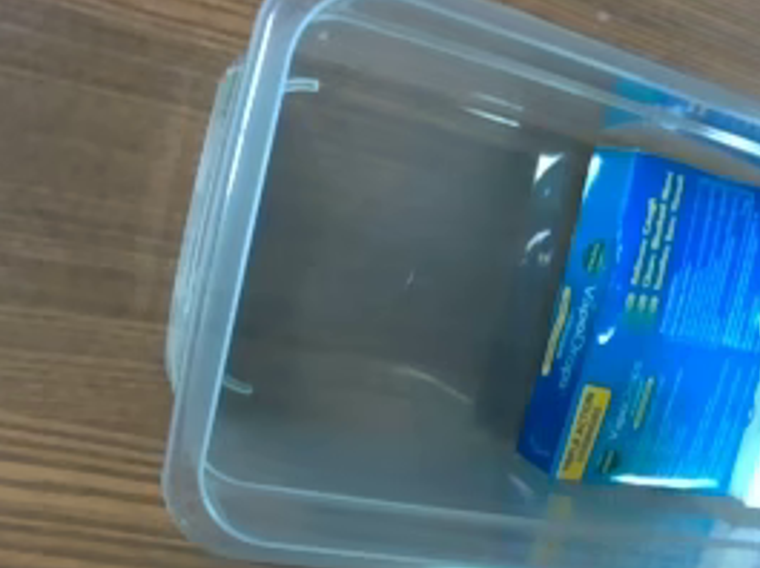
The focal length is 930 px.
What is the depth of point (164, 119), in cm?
27.1
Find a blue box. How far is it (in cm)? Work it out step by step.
Location: (655, 391)
Opposite edges: (630, 483), (710, 174)
Size in the image = √((710 − 630)² + (483 − 174)²) = 319 px
Physical size ≈ 10.7 cm
Distance = focal length × physical size ÷ size in the image = 930 × 10.7 ÷ 319 = 31.2 cm
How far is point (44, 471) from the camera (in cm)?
28.9
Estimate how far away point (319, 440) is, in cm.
31.9
